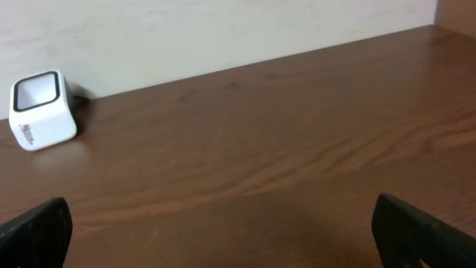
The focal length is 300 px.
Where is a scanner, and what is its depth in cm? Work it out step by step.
Position in the image: (42, 110)
Endpoints: (8, 121), (68, 101)
Span in pixels = √((68 - 8)² + (121 - 101)²) = 63 px
True span ≈ 8.9 cm
Distance from the camera = focal length × true span / span in pixels = 300 × 8.9 / 63 = 42.4 cm
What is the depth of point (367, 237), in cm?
24.5
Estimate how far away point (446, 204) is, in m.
0.26
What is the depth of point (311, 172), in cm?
31.9
